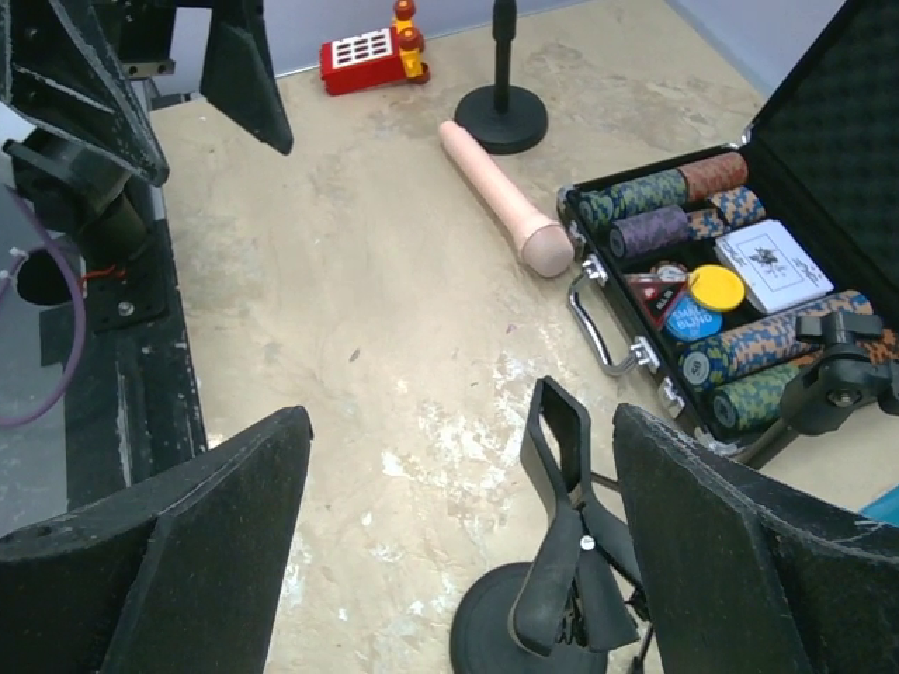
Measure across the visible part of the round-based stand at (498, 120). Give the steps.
Actual size ≈ 10.6 cm
Edge pixels: (454, 120), (547, 120)
Size in the image = 547 - 454 = 93 px
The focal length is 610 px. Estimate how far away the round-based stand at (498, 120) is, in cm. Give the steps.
Distance from the camera = focal length * actual size / size in the image = 610 * 10.6 / 93 = 69.5 cm
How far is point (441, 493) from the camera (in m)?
0.486
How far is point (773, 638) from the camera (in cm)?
7.1
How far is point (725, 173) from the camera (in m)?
0.605
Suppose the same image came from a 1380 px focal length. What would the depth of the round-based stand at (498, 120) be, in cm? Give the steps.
Distance from the camera = focal length * actual size / size in the image = 1380 * 10.6 / 93 = 157.3 cm
